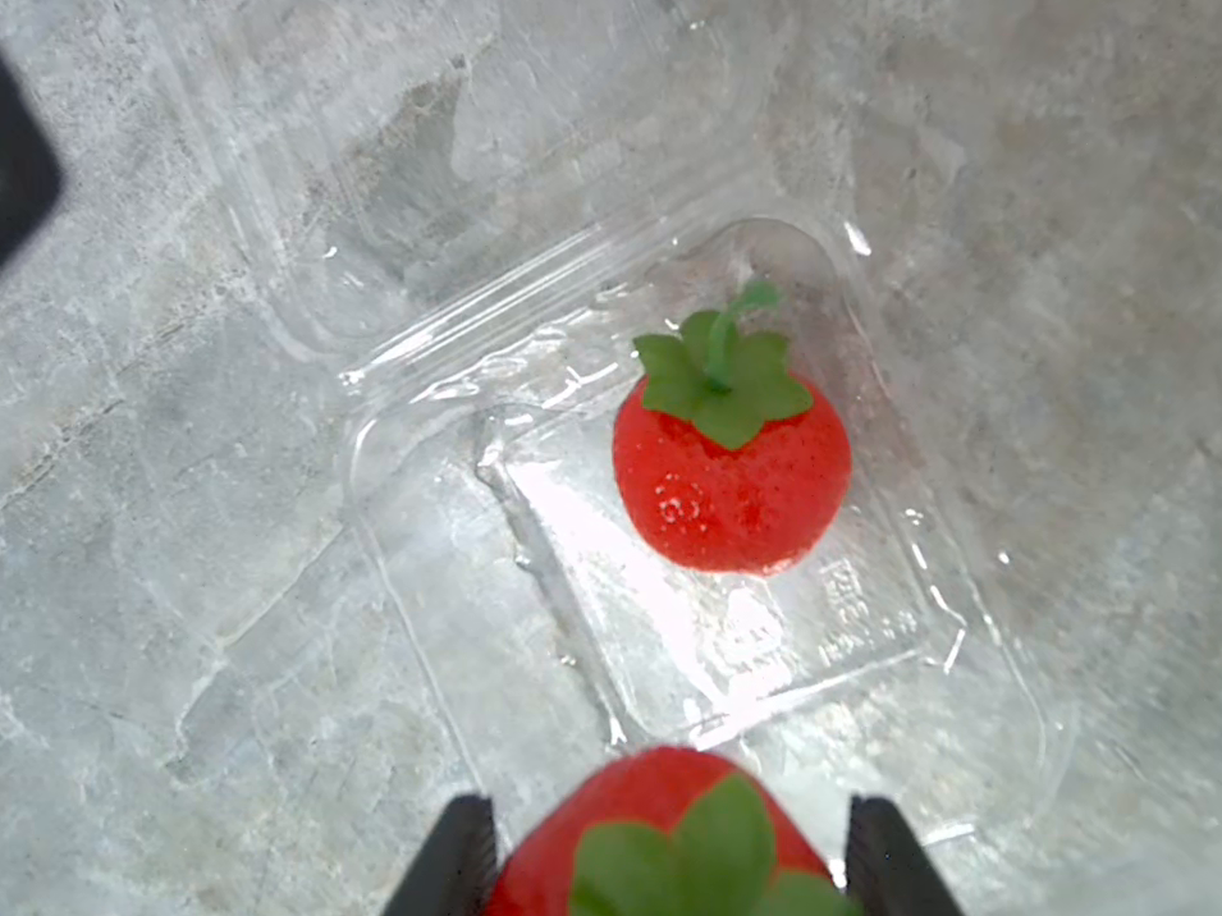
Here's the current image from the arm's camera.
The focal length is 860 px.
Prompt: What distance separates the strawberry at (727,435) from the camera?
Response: 13.8 centimetres

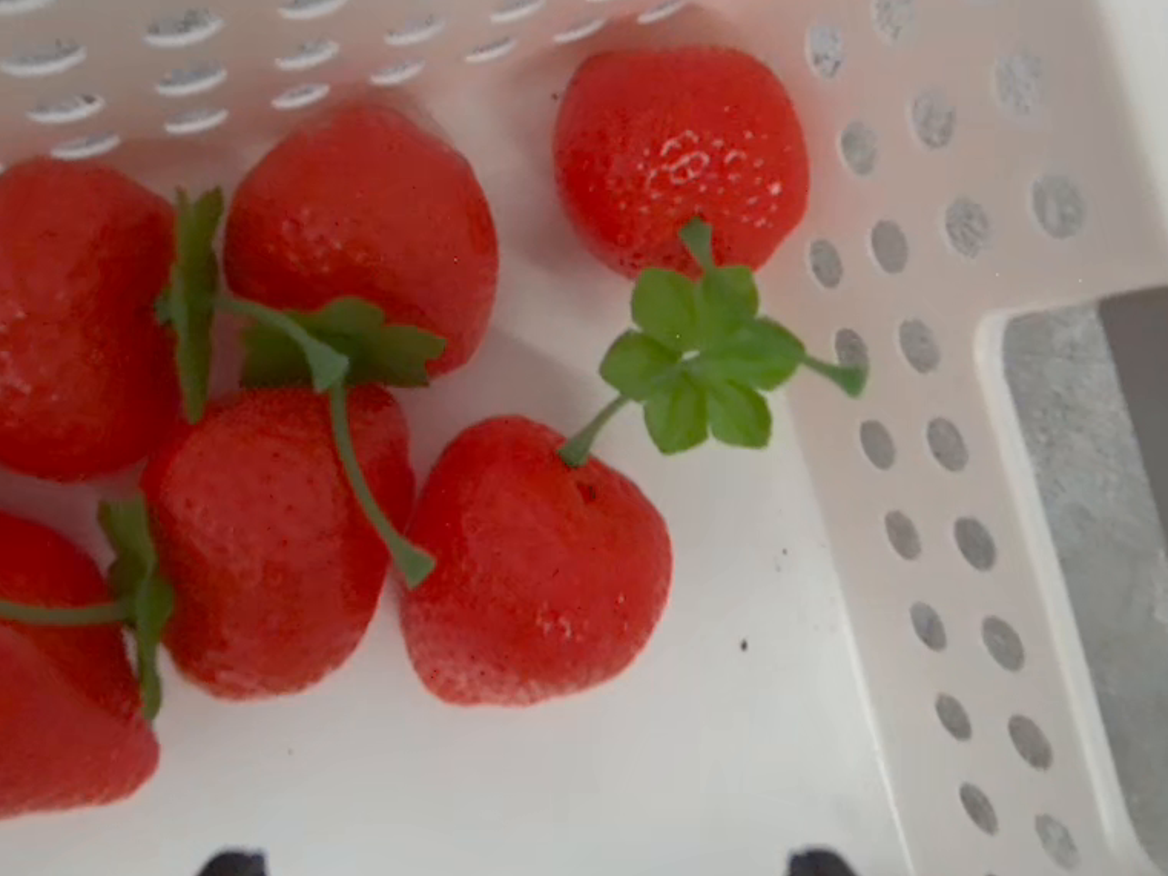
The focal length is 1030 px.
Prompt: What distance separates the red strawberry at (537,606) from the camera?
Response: 13.7 centimetres

